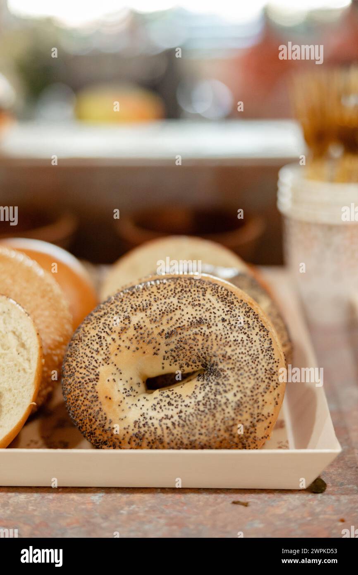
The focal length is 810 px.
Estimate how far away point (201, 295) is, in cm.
42.8
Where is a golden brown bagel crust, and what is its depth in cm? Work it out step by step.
Location: (171, 348)
Opposite edges: (63, 374), (283, 363)
Size in the image = sqrt((283 - 63)^2 + (374 - 363)^2) = 220 px
True size ≈ 11.4 cm
Depth = focal length * true size / size in the image = 810 * 11.4 / 220 = 42.0 cm
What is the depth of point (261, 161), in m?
0.676
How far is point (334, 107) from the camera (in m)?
0.551
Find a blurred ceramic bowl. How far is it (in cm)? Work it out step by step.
Location: (193, 226)
Opposite edges: (115, 224), (263, 231)
Size in the image = sqrt((263 - 115)^2 + (231 - 224)^2) = 148 px
True size ≈ 12.5 cm
Depth = focal length * true size / size in the image = 810 * 12.5 / 148 = 68.4 cm
